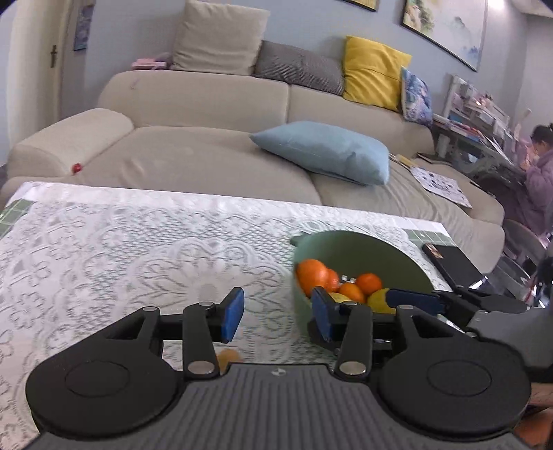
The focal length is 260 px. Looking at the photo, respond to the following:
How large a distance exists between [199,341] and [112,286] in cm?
30.1

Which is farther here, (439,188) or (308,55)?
(308,55)

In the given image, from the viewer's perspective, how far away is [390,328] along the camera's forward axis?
3.49 inches

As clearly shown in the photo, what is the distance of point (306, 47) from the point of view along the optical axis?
1172 mm

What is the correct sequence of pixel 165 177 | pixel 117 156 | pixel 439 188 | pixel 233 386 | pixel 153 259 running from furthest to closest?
pixel 439 188 → pixel 117 156 → pixel 165 177 → pixel 153 259 → pixel 233 386

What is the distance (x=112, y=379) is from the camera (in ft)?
0.157

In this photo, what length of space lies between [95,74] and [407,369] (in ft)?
5.751

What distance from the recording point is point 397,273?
0.350m

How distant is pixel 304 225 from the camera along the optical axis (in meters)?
0.521

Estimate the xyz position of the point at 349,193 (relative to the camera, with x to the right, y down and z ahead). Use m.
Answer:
(0.213, -0.112, 0.736)

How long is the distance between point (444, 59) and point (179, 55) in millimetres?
1709

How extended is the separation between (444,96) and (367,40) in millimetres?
753

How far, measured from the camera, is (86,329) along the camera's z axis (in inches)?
9.05

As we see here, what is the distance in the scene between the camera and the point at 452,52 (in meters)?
1.170

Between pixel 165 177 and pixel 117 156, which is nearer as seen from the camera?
pixel 165 177

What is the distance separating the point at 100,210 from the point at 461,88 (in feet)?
7.070

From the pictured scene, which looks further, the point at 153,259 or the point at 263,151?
the point at 263,151

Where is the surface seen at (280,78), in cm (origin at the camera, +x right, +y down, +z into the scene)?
(1.4, -78.1, 115.7)

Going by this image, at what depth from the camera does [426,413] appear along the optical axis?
0.039 metres

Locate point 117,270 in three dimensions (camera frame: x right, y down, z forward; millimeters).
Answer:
(-232, 57, 319)

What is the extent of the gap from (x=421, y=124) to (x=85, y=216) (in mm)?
1699

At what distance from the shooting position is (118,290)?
29.2 centimetres

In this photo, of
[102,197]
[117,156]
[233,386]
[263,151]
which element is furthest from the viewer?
[263,151]
